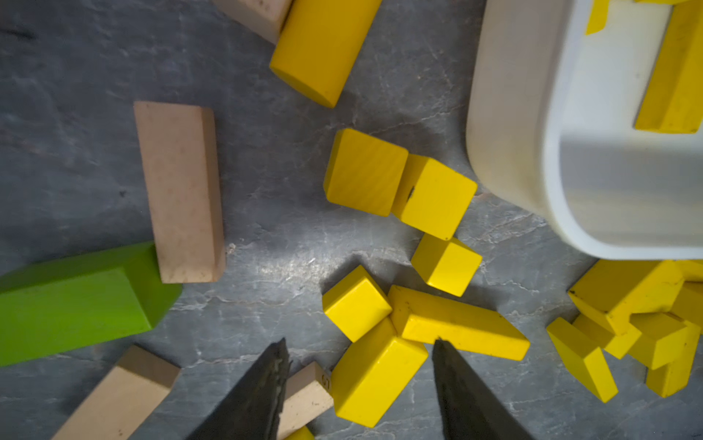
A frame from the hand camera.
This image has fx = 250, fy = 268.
<question>What's the depth of the yellow block near (376, 377) in this frame in cm? Say it as you would aloud.</question>
<answer>Fourteen centimetres.</answer>
<question>What's the depth of pixel (634, 356) in this frame in cm? Say it as you would aloud.</question>
<answer>Twenty centimetres.</answer>
<question>What's the depth of pixel (91, 107) in this frame in cm? Say it as you would aloud.</question>
<answer>Ten centimetres.</answer>
<question>What's the depth of pixel (226, 198) in this frame in cm? Say it as you would aloud.</question>
<answer>Thirteen centimetres.</answer>
